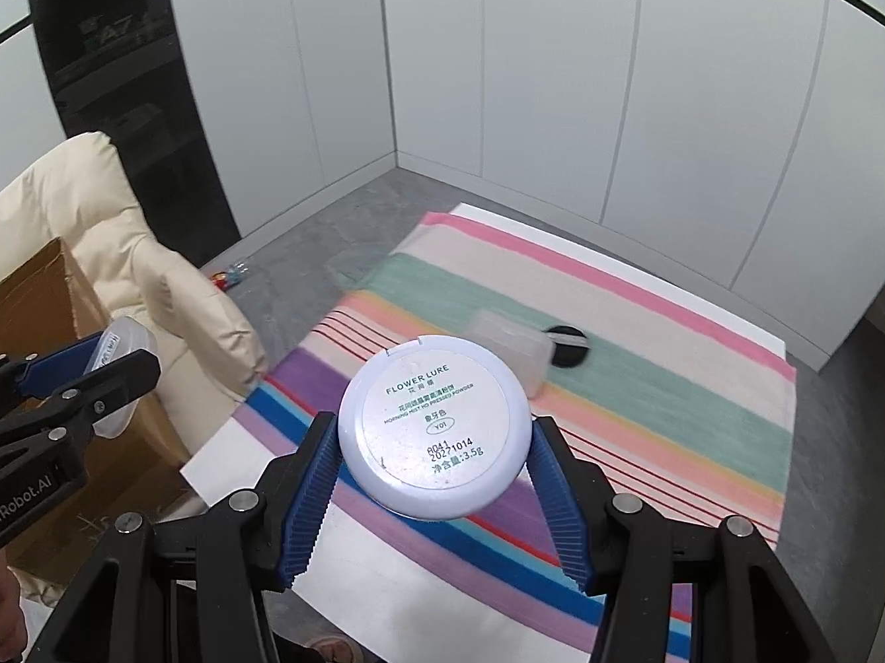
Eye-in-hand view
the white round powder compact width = 54 mm
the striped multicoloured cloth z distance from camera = 366 mm
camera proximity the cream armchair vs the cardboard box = The cardboard box
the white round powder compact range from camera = 111 mm
